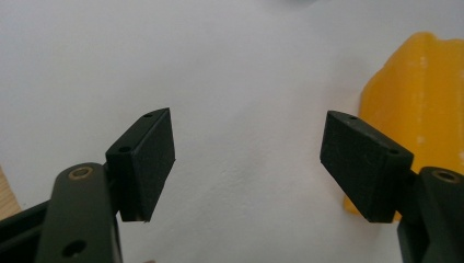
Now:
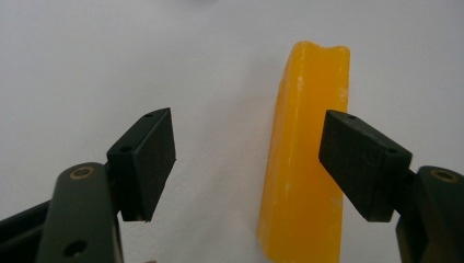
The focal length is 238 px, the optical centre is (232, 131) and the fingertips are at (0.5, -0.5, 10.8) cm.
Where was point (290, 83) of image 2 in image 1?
[406, 68]
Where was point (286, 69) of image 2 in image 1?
[394, 57]
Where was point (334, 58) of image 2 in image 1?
[451, 49]
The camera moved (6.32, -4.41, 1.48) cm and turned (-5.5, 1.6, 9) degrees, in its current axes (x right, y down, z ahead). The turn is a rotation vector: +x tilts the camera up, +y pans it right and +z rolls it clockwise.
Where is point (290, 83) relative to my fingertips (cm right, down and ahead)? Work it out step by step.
In image 1: (406, 68)
Lens distortion: small
With the camera's turn undone = (406, 68) rotated by (5.5, -1.6, -9) degrees = (388, 18)
Parallax in x = 388 - 290 = 98 px
Pixels from centre = 388 - 232 = 156 px
Depth = (focal length × move right - pixels from centre × move ahead) / parallax = (238 × 6.32 - 156 × 1.48) / 98 = (1504.16 - 230.88) / 98 = 1273.28 / 98 = 13.0 cm
Right of the camera = (x - centre x) × depth / focal length = (290 - 232) × 13.0 / 238 = 3.2 cm
Down from the camera = (y - centre y) × depth / focal length = (83 - 131) × 13.0 / 238 = -2.6 cm
Offset = (right, down, depth) - fingertips = (3.2, -2.6, 13.0) - (0.5, -0.5, 10.8) = (2.7, -2.1, 2.2) cm
Is that point where the fingertips would close? no
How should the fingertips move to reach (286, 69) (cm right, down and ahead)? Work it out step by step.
In image 1: (394, 57)
Lens distortion: small
With the camera's turn undone = (394, 57) rotated by (5.5, -1.6, -9) degrees = (375, 8)
Parallax in x = 375 - 286 = 89 px
Pixels from centre = 375 - 232 = 143 px
Depth = (focal length × move right - pixels from centre × move ahead) / parallax = (238 × 6.32 - 143 × 1.48) / 89 = (1504.16 - 211.64) / 89 = 1292.52 / 89 = 14.5 cm
Right of the camera = (x - centre x) × depth / focal length = (286 - 232) × 14.5 / 238 = 3.3 cm
Down from the camera = (y - centre y) × depth / focal length = (69 - 131) × 14.5 / 238 = -3.8 cm
Offset = (right, down, depth) - fingertips = (3.3, -3.8, 14.5) - (0.5, -0.5, 10.8) = (2.8, -3.3, 3.7) cm
Is that point where the fingertips would close? no
